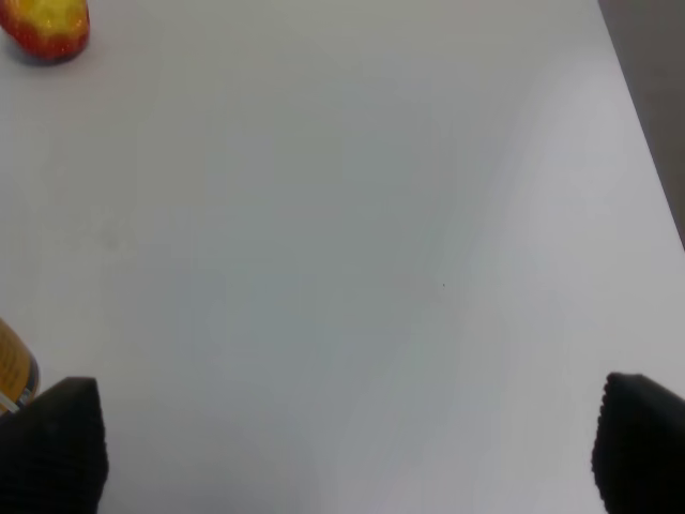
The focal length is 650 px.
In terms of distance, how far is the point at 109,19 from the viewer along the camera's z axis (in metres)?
0.594

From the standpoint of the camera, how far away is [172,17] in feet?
1.964

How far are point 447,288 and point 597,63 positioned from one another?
0.910ft

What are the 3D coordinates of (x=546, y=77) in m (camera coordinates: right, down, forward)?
(0.170, -0.152, 0.554)

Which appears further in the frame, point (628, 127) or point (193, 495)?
point (628, 127)

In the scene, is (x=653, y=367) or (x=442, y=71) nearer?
(x=653, y=367)

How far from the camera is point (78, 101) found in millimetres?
529

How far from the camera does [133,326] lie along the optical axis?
0.405 meters

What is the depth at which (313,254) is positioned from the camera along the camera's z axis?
439mm

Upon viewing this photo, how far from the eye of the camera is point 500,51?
0.574 meters

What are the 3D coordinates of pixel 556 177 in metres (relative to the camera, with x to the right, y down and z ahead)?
(0.157, -0.060, 0.486)

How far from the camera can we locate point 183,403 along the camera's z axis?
1.233 ft

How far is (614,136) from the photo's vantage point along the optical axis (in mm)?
512

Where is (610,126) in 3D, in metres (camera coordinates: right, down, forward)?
(0.209, -0.103, 0.519)

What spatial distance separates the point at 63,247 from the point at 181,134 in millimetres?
126

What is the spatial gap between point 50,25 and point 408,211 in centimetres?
31.5

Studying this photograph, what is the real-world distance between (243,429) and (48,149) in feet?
0.893

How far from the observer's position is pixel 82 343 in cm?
39.7

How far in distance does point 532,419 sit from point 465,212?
15.5cm

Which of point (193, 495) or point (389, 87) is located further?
point (389, 87)

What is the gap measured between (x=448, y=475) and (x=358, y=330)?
0.330 feet
